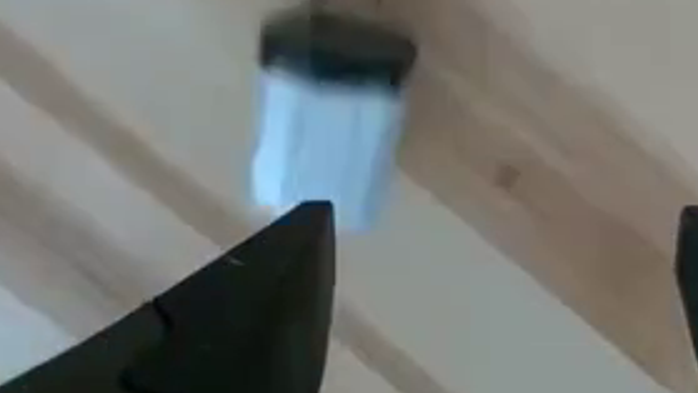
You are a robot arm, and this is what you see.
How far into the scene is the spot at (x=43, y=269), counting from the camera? 20.1 cm
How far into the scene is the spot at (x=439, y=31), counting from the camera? 16.4 cm
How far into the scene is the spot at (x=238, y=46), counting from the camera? 17.2 cm
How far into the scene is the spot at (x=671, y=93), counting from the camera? 16.2 cm
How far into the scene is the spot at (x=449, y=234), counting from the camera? 18.2 cm
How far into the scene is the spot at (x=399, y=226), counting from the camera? 18.3 cm
